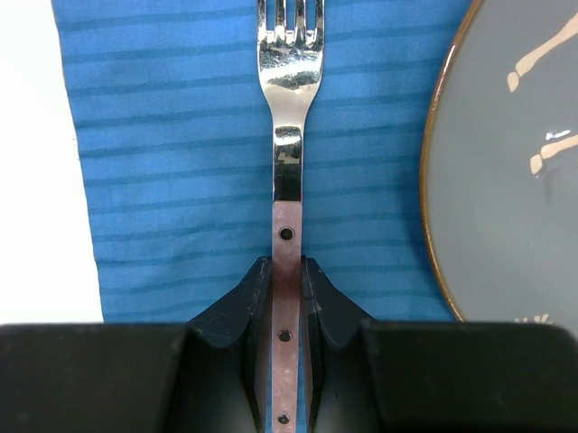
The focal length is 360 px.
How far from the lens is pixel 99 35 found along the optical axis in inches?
5.03

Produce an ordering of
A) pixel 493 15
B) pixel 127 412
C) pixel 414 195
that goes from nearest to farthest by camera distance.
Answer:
pixel 127 412
pixel 493 15
pixel 414 195

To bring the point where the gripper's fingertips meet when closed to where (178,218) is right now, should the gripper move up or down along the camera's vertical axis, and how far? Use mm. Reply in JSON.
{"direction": "up", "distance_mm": 19}

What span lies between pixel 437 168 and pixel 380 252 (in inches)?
1.63

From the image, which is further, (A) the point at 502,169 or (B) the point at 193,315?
(B) the point at 193,315

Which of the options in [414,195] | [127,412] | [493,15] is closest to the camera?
[127,412]

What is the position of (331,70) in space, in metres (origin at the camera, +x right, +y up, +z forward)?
(0.017, 0.052, 0.128)

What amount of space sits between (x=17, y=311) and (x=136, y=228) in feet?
0.27

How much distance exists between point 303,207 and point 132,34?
0.295 ft

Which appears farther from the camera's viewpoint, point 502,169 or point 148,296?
point 148,296

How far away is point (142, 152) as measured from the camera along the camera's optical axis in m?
0.14

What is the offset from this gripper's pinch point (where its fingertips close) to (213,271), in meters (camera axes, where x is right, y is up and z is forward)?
(-0.031, -0.003, 0.001)

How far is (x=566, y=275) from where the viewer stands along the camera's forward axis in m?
0.14

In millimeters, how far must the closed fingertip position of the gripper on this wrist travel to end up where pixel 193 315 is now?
47

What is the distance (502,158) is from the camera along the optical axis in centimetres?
12.6

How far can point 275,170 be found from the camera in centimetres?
13.3

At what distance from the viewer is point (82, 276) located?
0.16 meters

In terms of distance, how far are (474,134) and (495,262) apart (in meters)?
0.05

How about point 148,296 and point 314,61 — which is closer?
point 314,61

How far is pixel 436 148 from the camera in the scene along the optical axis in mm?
121

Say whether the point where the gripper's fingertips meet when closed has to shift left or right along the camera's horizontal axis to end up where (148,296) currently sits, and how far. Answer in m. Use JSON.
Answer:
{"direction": "left", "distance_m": 0.059}

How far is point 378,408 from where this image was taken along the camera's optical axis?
0.03m

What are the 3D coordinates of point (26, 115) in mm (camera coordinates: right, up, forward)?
(-105, 40, 142)

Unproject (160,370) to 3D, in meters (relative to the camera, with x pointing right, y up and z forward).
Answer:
(-0.011, -0.014, 0.032)

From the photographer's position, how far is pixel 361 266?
0.15 m

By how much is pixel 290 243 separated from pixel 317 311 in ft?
0.17

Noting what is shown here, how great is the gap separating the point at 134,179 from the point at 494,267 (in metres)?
0.14
